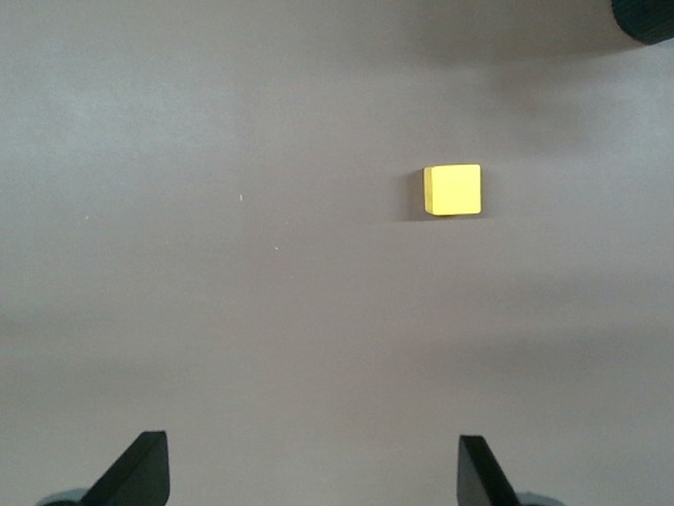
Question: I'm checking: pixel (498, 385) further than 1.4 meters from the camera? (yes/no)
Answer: no

